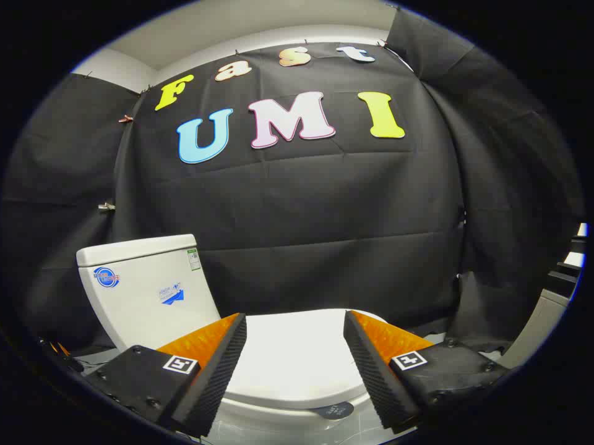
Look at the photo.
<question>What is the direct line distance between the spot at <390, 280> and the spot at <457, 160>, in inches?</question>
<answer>28.7in.</answer>
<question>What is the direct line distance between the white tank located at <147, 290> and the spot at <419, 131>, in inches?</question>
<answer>45.9in.</answer>
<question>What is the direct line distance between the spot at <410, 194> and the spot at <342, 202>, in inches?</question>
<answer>11.6in.</answer>
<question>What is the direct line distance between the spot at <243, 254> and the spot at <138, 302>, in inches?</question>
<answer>21.7in.</answer>
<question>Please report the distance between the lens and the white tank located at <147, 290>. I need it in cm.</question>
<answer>32.4cm.</answer>
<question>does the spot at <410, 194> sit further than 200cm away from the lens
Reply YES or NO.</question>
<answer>NO.</answer>
